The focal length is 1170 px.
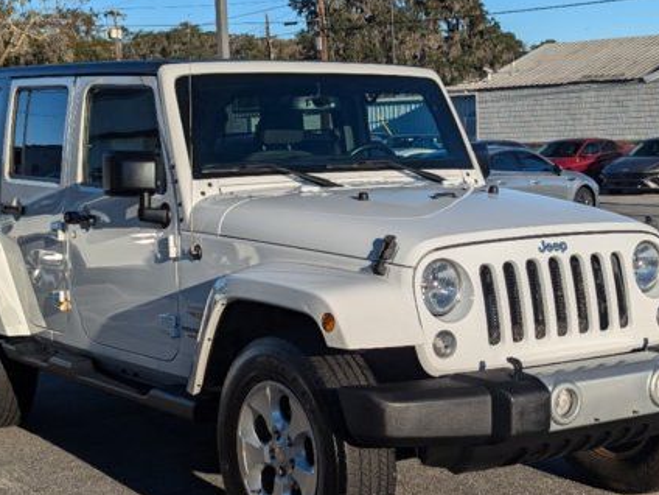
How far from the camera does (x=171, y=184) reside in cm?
517

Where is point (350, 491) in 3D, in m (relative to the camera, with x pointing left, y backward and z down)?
(-0.07, -4.00, 0.84)

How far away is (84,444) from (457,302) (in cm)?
289

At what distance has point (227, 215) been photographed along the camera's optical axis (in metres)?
4.91

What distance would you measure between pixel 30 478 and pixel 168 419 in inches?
54.0

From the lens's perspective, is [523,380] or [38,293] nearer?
[523,380]

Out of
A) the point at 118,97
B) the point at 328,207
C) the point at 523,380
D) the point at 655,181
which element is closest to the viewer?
the point at 523,380

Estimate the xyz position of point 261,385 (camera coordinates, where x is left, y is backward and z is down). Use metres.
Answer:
(0.25, -4.37, 0.52)

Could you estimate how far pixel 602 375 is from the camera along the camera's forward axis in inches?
162

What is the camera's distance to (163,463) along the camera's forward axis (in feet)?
19.2

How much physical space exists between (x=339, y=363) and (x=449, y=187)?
1.66 meters

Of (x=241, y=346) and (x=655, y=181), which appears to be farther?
(x=655, y=181)

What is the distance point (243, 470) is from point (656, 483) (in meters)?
1.88

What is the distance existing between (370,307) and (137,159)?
1.46m

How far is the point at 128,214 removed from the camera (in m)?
5.43

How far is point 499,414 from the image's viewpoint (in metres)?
3.87

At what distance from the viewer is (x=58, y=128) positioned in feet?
19.8

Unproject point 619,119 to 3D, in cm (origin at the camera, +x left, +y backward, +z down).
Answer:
(-1071, -4305, -474)

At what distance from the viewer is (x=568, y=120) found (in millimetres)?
44841

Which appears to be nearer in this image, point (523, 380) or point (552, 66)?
point (523, 380)

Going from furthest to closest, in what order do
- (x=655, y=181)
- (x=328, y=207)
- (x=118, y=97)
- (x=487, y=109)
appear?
(x=487, y=109)
(x=655, y=181)
(x=118, y=97)
(x=328, y=207)

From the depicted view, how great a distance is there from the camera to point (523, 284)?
4235mm

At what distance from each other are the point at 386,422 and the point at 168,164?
1.93 metres
